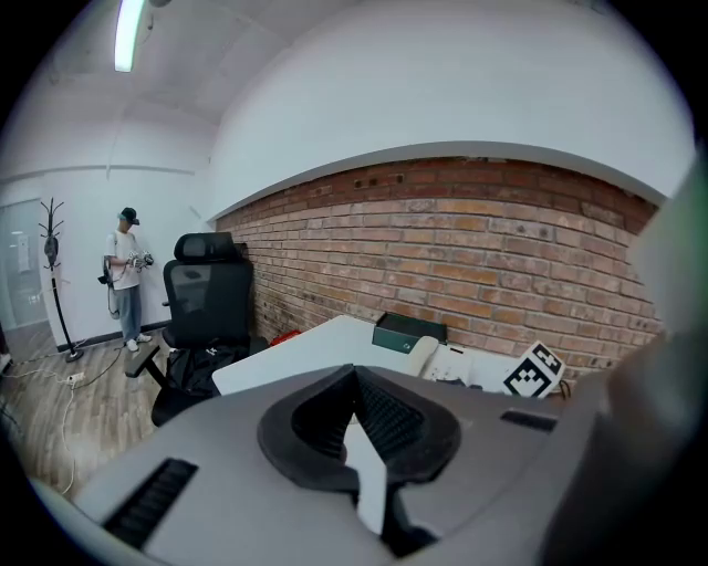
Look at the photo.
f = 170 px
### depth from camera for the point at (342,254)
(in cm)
The point at (342,254) sits about 80.1 cm away.

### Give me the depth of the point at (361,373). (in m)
0.097 m, roughly.

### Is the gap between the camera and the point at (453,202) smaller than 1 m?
Yes

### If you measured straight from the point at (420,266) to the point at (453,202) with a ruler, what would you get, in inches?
Straight line: 10.4 in.

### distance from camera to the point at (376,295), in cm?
72.6 cm.

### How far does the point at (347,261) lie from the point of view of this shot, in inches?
That's 31.0 in.

